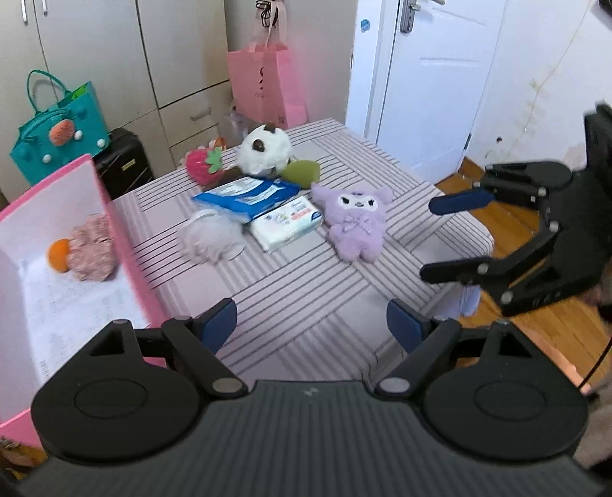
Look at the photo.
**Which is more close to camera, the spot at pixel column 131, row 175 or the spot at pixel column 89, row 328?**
the spot at pixel column 89, row 328

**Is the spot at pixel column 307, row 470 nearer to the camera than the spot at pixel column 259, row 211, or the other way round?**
It's the spot at pixel column 307, row 470.

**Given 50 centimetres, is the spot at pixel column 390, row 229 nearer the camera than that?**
Yep

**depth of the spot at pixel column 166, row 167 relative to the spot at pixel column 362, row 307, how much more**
82.3 centimetres, approximately.

